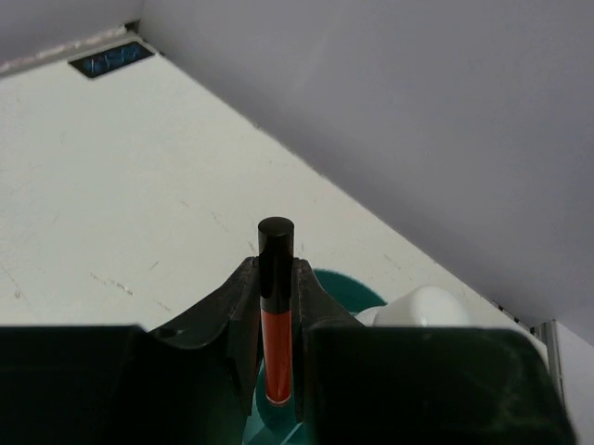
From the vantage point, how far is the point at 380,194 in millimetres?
518

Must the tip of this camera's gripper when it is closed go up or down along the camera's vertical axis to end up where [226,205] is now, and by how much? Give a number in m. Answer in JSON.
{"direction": "up", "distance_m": 0.039}

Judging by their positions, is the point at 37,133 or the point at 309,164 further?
the point at 309,164

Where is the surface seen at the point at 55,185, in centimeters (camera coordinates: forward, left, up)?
(31.1, 20.3, 3.5)

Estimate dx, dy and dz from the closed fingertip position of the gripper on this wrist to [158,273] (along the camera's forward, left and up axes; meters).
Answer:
(0.161, 0.107, -0.023)

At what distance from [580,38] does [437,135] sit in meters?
0.154

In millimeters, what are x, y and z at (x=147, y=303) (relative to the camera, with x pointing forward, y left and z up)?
(292, 115, -63)

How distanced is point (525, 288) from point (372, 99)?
350mm

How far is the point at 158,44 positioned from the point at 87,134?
236mm

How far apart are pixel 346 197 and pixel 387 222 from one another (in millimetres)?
86

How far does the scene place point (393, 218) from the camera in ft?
1.721

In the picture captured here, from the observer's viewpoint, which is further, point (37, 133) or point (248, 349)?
point (37, 133)

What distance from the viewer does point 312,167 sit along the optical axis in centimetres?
49.0

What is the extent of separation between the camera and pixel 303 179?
1.529 ft

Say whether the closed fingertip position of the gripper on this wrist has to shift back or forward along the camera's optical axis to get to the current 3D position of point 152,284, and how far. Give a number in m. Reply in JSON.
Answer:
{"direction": "forward", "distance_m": 0.154}

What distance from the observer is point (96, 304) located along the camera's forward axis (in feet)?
0.900

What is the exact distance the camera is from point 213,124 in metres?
0.446

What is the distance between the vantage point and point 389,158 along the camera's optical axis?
48.3cm

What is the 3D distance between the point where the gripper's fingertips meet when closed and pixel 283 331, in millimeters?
29

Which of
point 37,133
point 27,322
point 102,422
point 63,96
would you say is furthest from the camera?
point 63,96

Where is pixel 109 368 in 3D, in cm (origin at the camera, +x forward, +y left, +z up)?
(3.3, 1.7, -1.3)

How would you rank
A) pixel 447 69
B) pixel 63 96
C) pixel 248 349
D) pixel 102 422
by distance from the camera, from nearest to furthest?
pixel 102 422 < pixel 248 349 < pixel 63 96 < pixel 447 69

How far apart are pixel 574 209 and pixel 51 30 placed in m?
0.636

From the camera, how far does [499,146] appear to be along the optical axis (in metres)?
0.423

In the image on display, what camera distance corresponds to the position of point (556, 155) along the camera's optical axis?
0.405 m

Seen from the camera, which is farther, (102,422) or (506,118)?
(506,118)

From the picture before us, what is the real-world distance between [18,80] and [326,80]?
0.331 m
